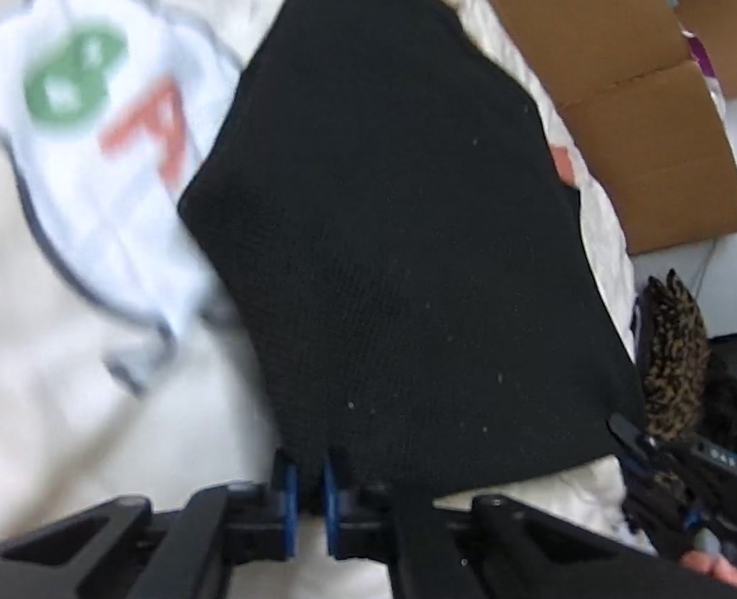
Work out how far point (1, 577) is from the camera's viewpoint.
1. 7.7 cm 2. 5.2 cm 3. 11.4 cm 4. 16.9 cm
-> 2.
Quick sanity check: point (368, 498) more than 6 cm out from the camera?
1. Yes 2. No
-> 1.
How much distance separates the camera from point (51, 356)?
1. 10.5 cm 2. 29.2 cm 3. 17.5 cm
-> 1.
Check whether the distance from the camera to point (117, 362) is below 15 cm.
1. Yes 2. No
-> 1.
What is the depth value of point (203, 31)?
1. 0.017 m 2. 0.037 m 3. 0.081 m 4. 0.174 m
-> 4.
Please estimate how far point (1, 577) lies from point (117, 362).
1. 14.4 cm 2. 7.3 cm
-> 2.
